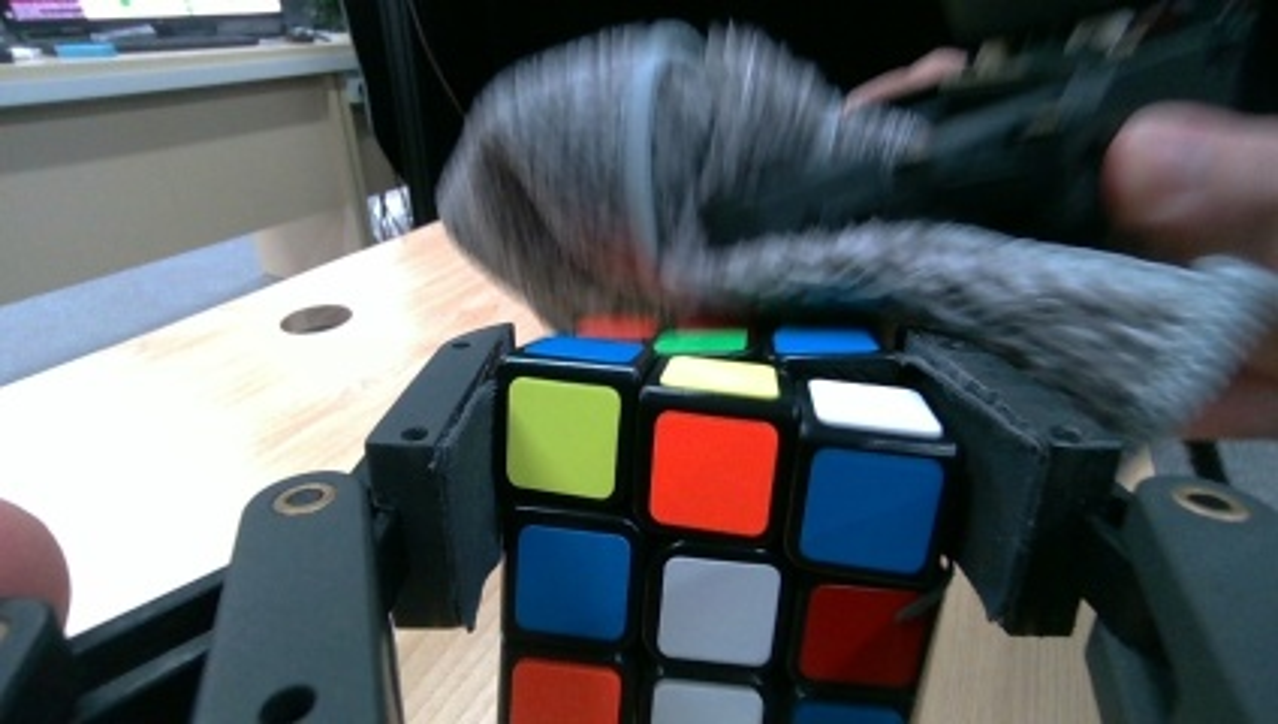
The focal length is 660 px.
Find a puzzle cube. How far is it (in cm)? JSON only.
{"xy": [709, 529], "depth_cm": 8.7}
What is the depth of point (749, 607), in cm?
8.8
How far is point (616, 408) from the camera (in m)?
0.086
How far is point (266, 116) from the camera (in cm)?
159.8
